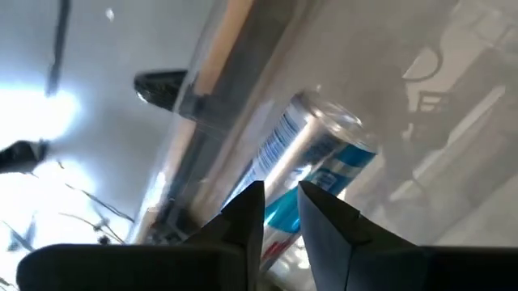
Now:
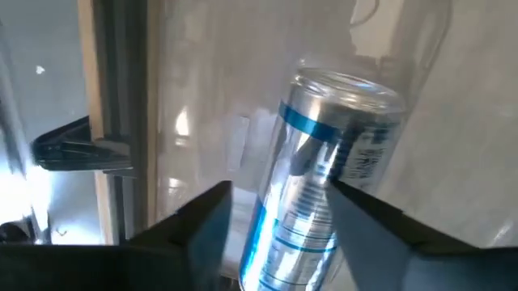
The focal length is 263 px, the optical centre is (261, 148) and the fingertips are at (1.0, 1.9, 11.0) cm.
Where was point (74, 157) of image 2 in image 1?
[168, 98]
